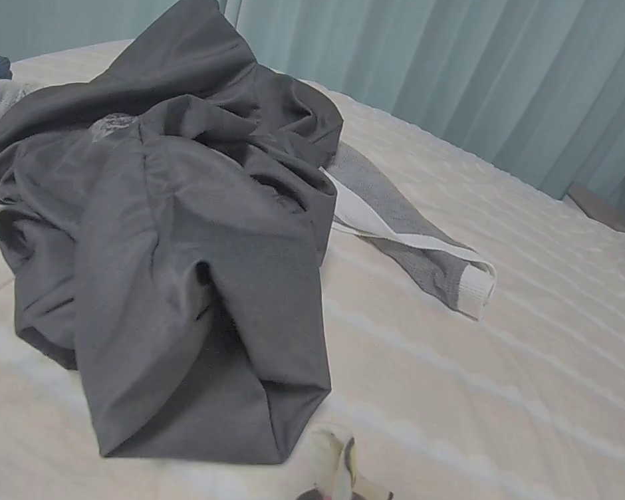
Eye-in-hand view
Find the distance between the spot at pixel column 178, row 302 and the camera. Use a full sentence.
From where the picture was taken, the spot at pixel column 178, row 302 is about 91 mm away.
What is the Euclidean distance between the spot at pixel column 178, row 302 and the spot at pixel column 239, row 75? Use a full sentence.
As the crow flies, the spot at pixel column 178, row 302 to the spot at pixel column 239, row 75 is 226 mm.
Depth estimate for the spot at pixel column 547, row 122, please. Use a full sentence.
The spot at pixel column 547, row 122 has a depth from the camera of 1048 mm.
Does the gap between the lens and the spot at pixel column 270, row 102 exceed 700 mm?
no
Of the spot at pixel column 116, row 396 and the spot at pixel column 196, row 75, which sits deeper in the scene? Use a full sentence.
As for the spot at pixel column 116, row 396 and the spot at pixel column 196, row 75, the farther away is the spot at pixel column 196, row 75.
